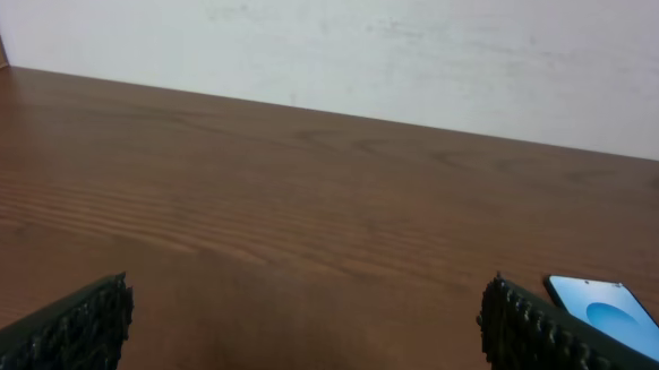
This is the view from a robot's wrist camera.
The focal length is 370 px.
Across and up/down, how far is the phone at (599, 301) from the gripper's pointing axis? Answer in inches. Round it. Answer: right: 10 in, then down: 7 in
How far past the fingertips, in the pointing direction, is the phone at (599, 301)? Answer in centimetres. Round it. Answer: 16 cm
